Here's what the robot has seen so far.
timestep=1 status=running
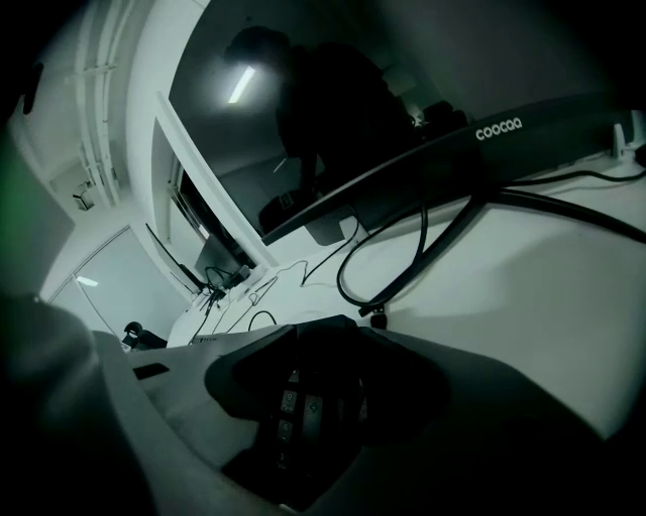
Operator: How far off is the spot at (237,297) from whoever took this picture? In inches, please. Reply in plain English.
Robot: The camera is separated from the spot at (237,297) by 20.0in.
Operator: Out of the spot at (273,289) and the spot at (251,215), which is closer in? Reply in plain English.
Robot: Of the spot at (273,289) and the spot at (251,215), the one in front from the camera's view is the spot at (251,215).
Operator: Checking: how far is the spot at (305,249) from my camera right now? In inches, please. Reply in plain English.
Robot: In camera coordinates, the spot at (305,249) has a depth of 20.3in.
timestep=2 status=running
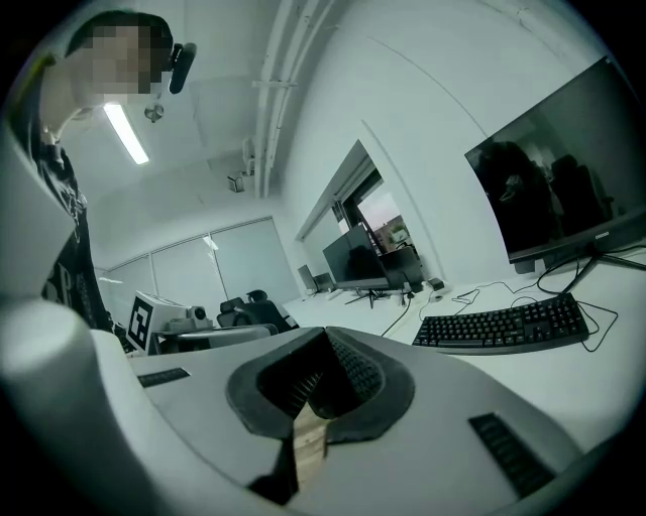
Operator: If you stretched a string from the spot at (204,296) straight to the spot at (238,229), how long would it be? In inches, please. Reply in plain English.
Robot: The segment joining the spot at (204,296) and the spot at (238,229) has a length of 52.2in.
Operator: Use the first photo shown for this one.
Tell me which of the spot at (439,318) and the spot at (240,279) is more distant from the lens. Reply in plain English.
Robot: Given the spot at (439,318) and the spot at (240,279), the farther one from the lens is the spot at (240,279).
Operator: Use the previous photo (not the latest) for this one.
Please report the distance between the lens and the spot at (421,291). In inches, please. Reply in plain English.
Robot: The estimated depth of the spot at (421,291) from the camera is 5.3in.
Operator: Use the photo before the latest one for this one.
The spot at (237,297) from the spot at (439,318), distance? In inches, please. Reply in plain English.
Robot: The spot at (237,297) and the spot at (439,318) sit about 23.1in from each other.
